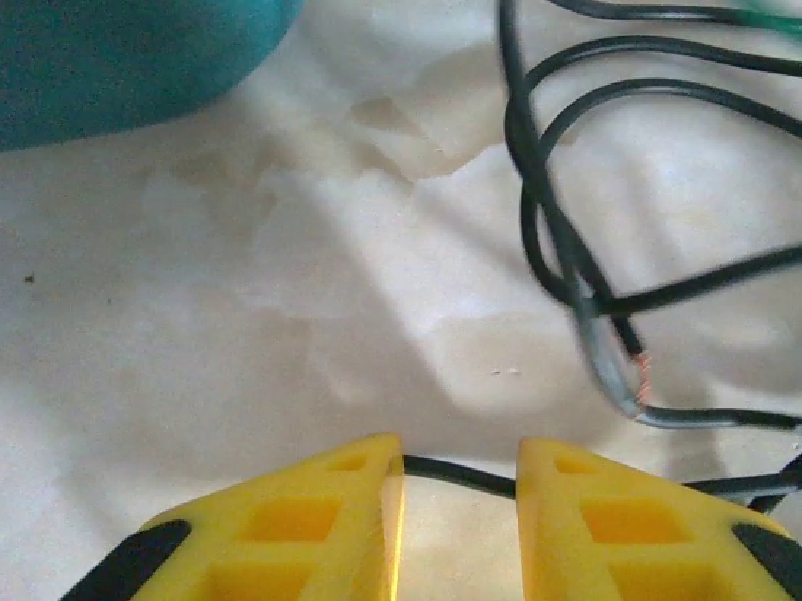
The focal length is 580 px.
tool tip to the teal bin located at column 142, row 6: 8.3 cm
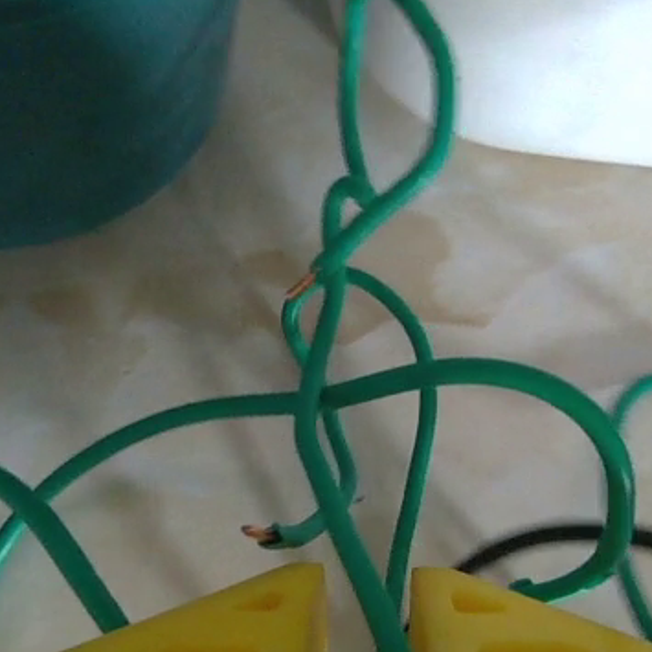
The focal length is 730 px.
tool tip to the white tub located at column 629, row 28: 8.9 cm
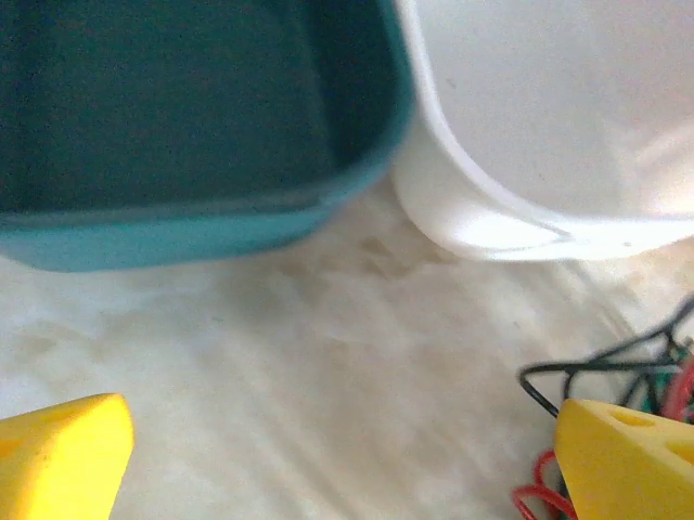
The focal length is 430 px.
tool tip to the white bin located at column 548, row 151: 19.1 cm
